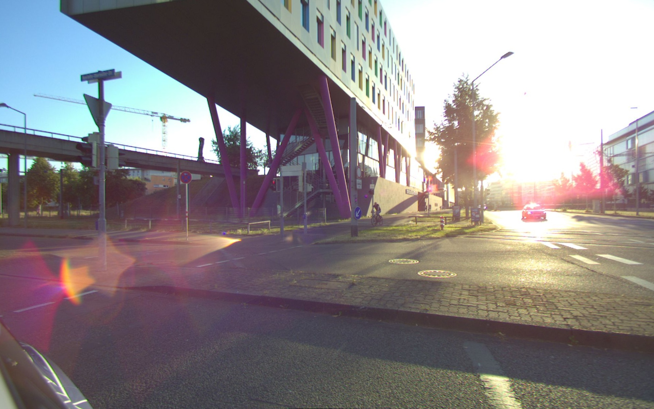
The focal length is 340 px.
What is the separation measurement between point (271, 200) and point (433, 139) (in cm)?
2343

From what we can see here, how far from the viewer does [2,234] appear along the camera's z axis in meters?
22.1

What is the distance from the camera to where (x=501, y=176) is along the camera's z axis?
102 feet

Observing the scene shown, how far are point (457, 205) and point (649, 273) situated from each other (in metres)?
24.6

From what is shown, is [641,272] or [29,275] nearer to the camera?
[641,272]

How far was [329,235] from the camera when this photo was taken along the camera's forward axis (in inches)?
687

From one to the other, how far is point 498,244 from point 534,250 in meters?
1.85

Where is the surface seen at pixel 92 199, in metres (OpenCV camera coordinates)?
(-31.18, -0.53, 46.14)

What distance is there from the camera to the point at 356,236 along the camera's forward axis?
15.7m

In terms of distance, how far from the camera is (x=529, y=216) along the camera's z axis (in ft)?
116

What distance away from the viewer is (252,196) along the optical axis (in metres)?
47.4

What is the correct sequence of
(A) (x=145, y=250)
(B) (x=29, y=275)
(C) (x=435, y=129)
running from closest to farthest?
(B) (x=29, y=275) → (A) (x=145, y=250) → (C) (x=435, y=129)

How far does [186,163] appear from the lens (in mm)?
42105

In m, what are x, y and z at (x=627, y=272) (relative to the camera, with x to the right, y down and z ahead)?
(5.49, 1.20, 6.09)

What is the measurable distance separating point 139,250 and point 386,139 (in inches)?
1668

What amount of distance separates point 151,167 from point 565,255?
127 feet

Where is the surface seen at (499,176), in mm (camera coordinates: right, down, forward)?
(16450, -2415, 31549)

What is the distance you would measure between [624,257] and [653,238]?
4.76 metres

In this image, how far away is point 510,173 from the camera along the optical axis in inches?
1228

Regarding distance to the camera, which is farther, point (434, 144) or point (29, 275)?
point (434, 144)

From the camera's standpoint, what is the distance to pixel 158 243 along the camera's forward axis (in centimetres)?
1592

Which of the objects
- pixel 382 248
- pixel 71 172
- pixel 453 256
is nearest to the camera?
pixel 453 256

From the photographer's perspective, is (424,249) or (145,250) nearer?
(424,249)
